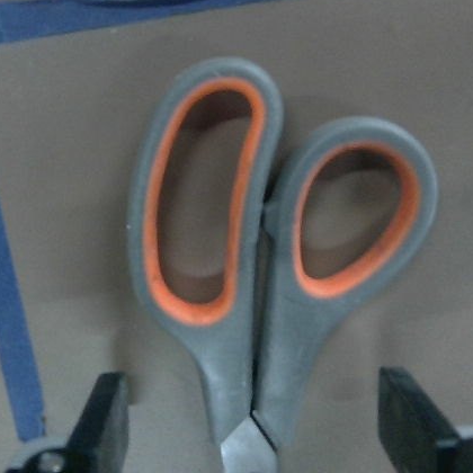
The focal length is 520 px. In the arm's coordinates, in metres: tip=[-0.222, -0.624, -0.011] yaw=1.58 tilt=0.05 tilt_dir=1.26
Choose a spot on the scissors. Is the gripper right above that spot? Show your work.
Scissors: pixel (252, 413)
Where the gripper would land: (250, 392)
Error right in the image ≈ -0.001 m
Error up in the image ≈ 0.000 m
Image right, in the arm's axes = (cos(yaw), sin(yaw)) = (cos(1.58), sin(1.58)) = (-0.009, 1.000)
Image up, in the arm's axes = (-sin(yaw), cos(yaw)) = (-1.000, -0.009)
Move = error right * image right + error up * image up = -0.001 * (-0.009, 1.000) + 0.000 * (-1.000, -0.009) = (0.000, -0.001) m
Goal = tip + move = (-0.222, -0.624) + (0.000, -0.001) = (-0.222, -0.625) m
Length of the move = sqrt(0.000^2 + (-0.001)^2) = 0.001 m
Lined up (within 0.02 m)? 0.001 < 0.02, so yes
